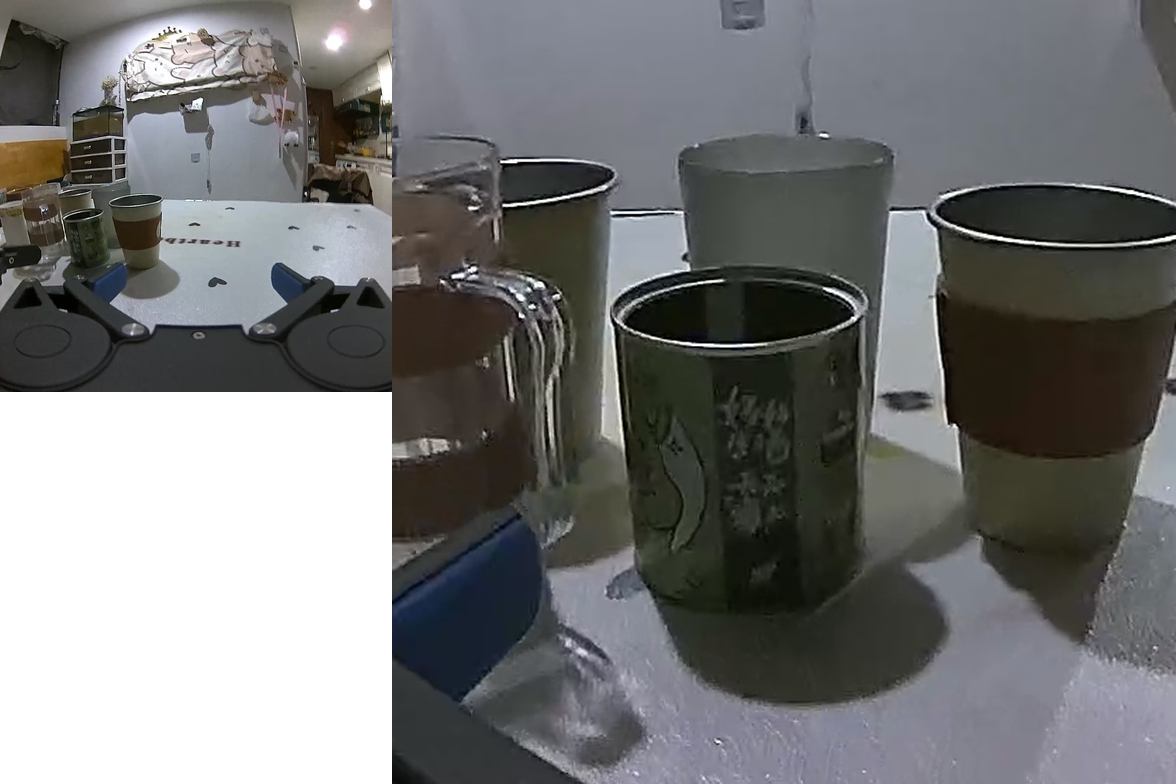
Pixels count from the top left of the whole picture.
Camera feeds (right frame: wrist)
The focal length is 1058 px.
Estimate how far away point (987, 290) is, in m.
0.30
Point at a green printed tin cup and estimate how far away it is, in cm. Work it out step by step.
Location: (742, 436)
Endpoints: (626, 441), (865, 438)
Apparent span = sqrt((865 - 626)^2 + (441 - 438)^2) = 239 px
Real span ≈ 6.9 cm
Depth = focal length * real span / apparent span = 1058 * 6.9 / 239 = 30.5 cm
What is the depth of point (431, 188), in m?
0.26
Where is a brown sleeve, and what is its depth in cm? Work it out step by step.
Location: (1063, 360)
Endpoints: (945, 374), (1163, 378)
Apparent span = sqrt((1163 - 945)^2 + (378 - 374)^2) = 218 px
Real span ≈ 6.7 cm
Depth = focal length * real span / apparent span = 1058 * 6.7 / 218 = 32.5 cm
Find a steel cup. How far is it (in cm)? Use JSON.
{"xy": [553, 235], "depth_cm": 34.2}
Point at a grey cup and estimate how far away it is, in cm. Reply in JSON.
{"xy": [784, 208], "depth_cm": 35.1}
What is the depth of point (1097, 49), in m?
1.36
